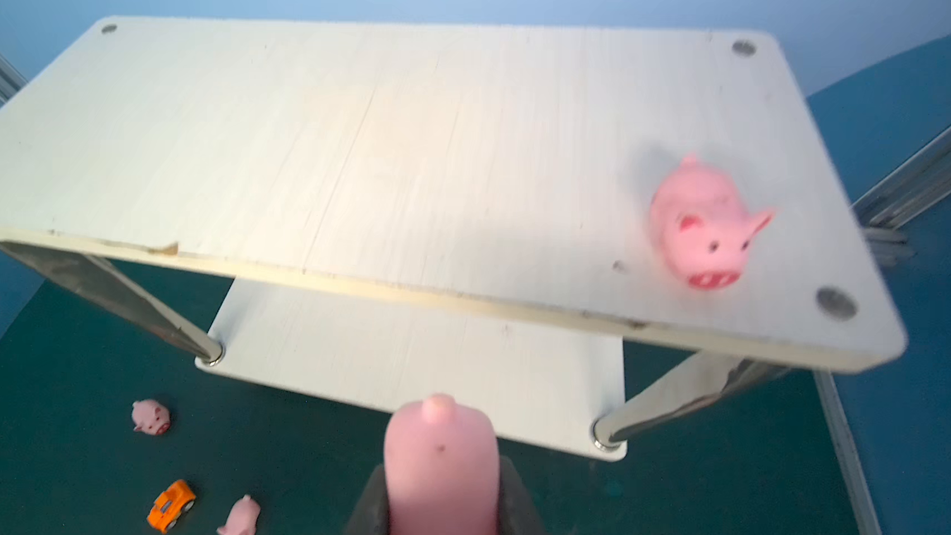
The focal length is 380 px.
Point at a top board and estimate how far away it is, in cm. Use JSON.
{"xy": [436, 166], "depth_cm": 19.9}
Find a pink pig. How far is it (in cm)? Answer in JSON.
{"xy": [705, 229], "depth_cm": 13.7}
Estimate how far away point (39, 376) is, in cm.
54.9
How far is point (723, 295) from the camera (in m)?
0.149
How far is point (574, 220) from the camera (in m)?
0.173
